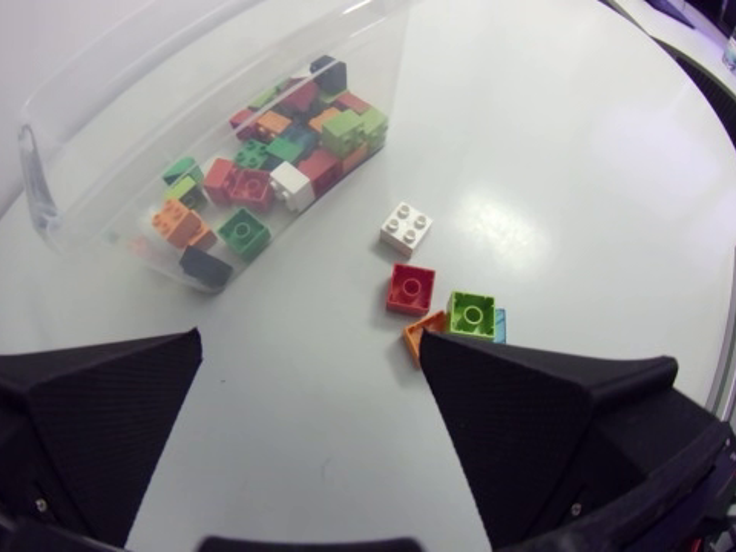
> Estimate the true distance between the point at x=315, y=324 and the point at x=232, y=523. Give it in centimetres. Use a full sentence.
Taking depth into account, the point at x=315, y=324 and the point at x=232, y=523 are 18.0 centimetres apart.
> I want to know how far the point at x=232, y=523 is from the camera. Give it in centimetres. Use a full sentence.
From the lens, the point at x=232, y=523 is about 20.8 centimetres away.
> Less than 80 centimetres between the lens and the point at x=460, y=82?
yep
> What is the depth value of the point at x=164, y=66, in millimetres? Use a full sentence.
In this image, the depth of the point at x=164, y=66 is roughly 221 millimetres.
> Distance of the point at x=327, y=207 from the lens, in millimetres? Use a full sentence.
Looking through the camera, the point at x=327, y=207 is about 302 millimetres away.
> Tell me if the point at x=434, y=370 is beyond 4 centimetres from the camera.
yep
